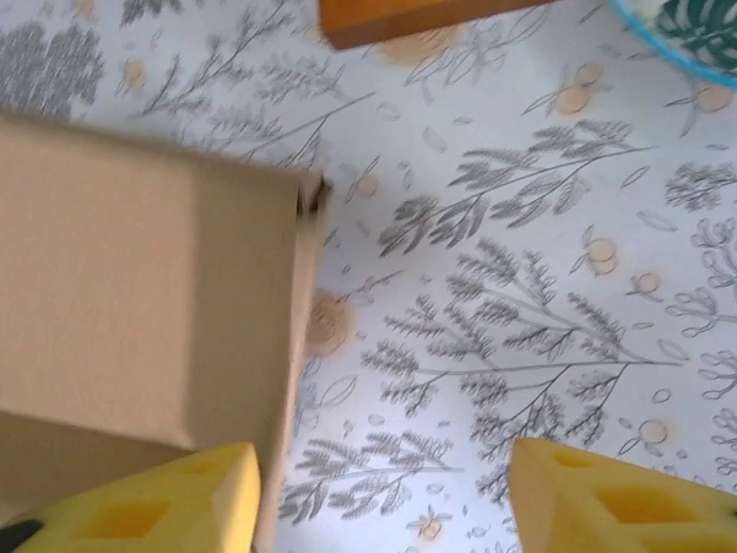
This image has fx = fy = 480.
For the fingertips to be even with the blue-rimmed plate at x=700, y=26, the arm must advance 0.12 m.
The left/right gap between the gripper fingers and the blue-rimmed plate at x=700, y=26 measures 0.11 m to the right.
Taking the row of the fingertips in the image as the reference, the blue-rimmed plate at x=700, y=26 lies above it.
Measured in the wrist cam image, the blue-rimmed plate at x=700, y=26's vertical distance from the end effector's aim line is 0.08 m up.
